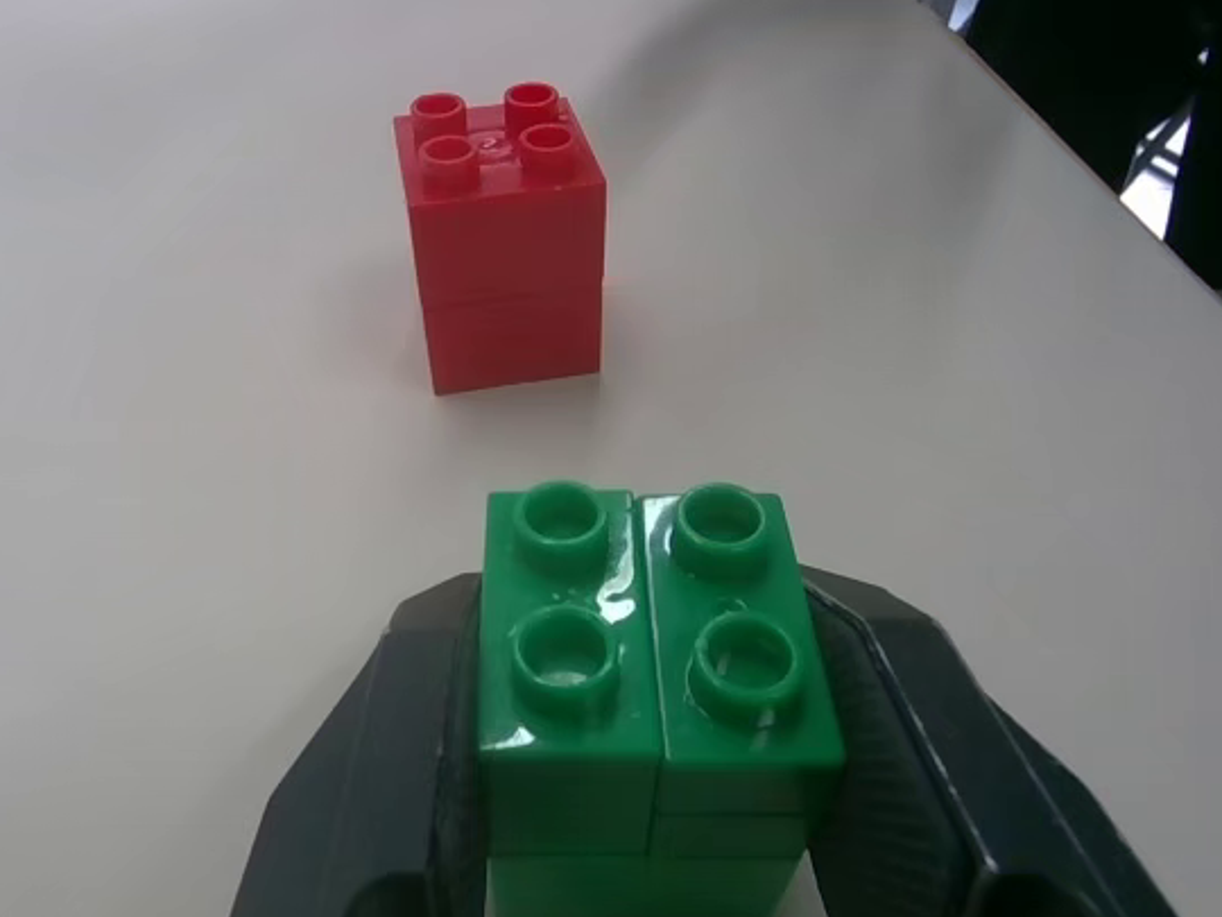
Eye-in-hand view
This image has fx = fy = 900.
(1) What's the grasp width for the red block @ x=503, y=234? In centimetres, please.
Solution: 3
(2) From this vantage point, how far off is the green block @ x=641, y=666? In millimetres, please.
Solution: 79
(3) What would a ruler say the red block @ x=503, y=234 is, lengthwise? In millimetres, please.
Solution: 50
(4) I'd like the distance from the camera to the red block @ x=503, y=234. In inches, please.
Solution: 6
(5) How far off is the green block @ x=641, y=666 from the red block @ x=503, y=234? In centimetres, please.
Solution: 9
